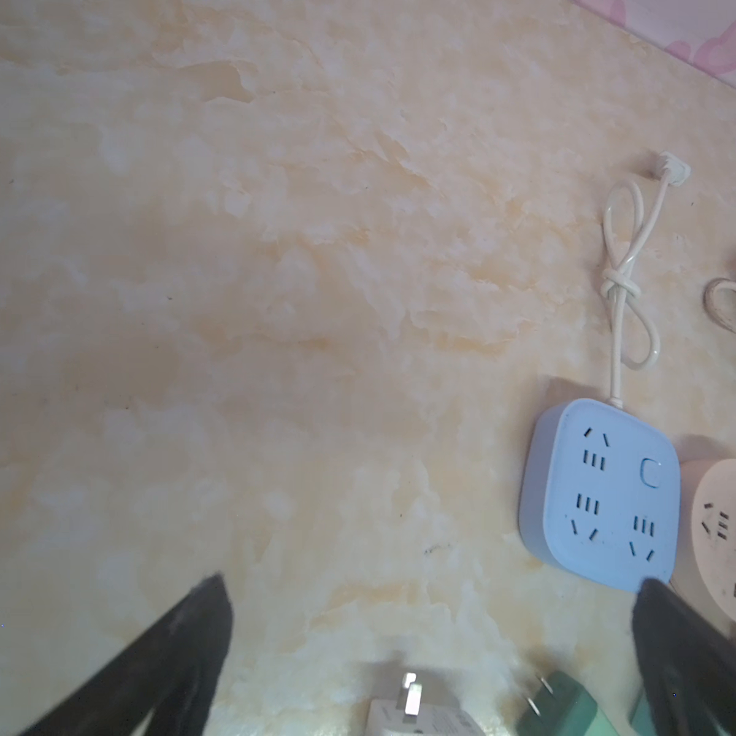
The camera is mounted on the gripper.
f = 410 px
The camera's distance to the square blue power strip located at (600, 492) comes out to 24.6 centimetres.
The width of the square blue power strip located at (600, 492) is 10.4 centimetres.
